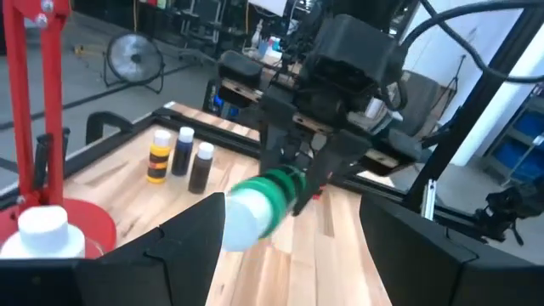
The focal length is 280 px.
Input: Does the white cap at (x=205, y=153) appear on the left or right relative to the tool tip?
Output: left
Input: how far do I still have to push forward to be even with the white cap at (x=205, y=153)
I need it in cm. Digits only.
Output: 37.9
